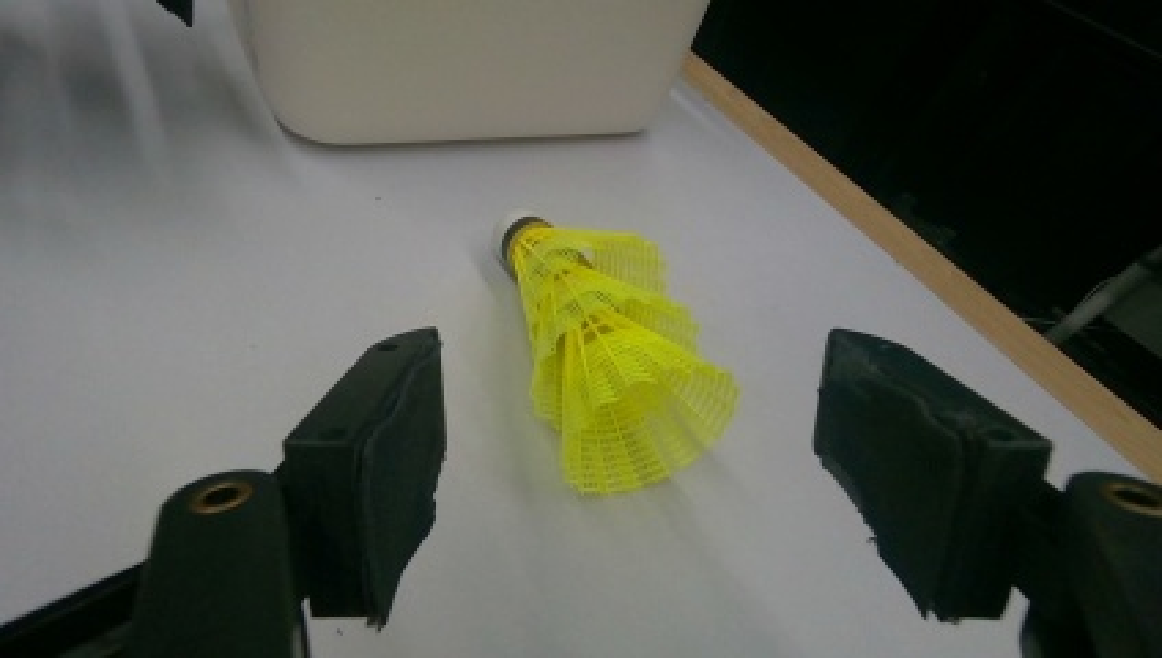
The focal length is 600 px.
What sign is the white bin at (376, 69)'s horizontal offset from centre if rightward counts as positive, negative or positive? negative
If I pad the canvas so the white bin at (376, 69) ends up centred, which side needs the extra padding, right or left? left
